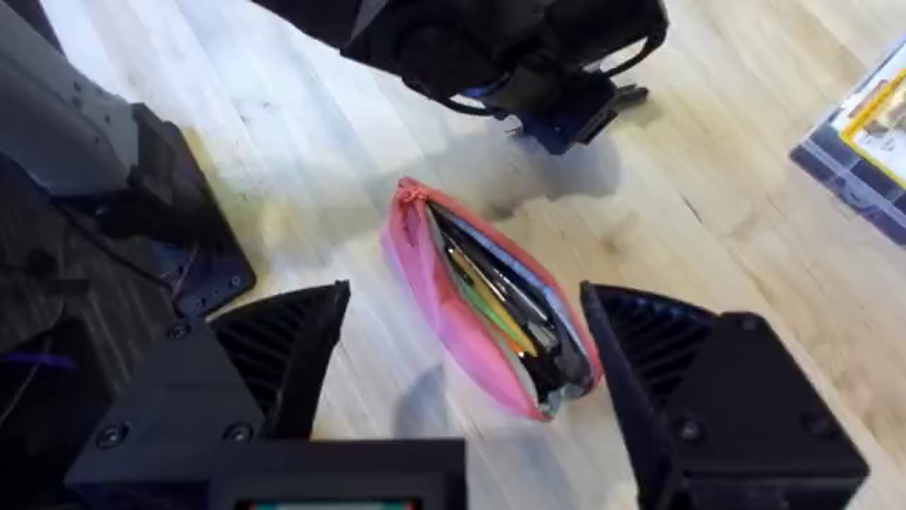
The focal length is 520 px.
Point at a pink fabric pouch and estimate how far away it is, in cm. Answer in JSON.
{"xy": [470, 335], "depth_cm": 38.7}
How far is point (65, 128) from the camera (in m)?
0.326
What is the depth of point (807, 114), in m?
0.498
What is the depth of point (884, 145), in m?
0.446
